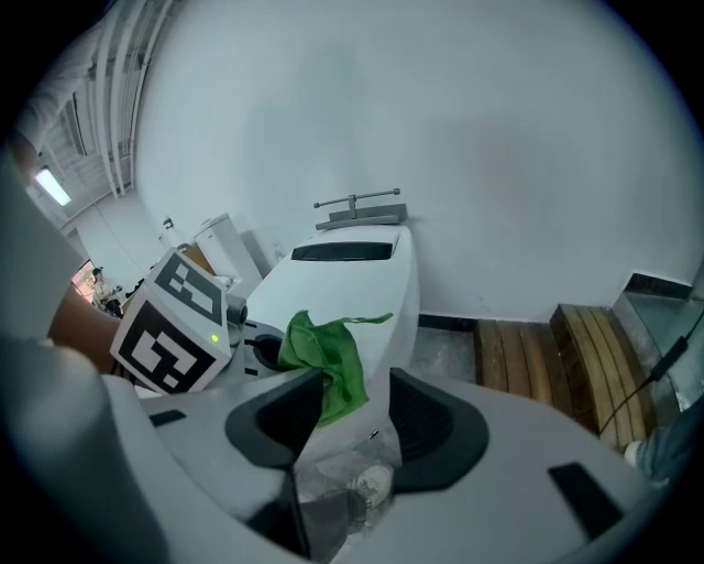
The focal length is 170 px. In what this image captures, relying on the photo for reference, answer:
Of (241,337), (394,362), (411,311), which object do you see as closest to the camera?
(241,337)

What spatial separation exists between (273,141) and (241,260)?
597mm

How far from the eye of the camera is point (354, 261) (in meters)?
0.373

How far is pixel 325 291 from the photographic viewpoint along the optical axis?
1.097 ft

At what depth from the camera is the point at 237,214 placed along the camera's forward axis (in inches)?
31.73

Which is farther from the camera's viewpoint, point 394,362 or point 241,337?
point 394,362

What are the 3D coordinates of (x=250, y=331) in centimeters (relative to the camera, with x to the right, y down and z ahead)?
(-11.1, 5.1, 15.9)

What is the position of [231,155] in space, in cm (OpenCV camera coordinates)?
(-60.1, -62.9, 58.8)

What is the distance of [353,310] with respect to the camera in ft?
0.913

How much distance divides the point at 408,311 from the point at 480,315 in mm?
549

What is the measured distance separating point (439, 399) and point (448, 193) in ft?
1.741

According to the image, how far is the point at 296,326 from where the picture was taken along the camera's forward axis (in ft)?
0.461

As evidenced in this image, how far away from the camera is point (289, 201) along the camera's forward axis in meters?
0.637

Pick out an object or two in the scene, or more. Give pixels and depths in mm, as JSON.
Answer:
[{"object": "lid", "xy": [359, 280], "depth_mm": 326}, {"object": "cloth", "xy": [328, 357], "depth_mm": 148}]

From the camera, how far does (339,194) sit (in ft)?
1.793

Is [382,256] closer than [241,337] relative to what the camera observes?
No

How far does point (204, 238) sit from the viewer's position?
27.80 inches

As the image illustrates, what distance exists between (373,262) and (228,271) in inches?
34.57
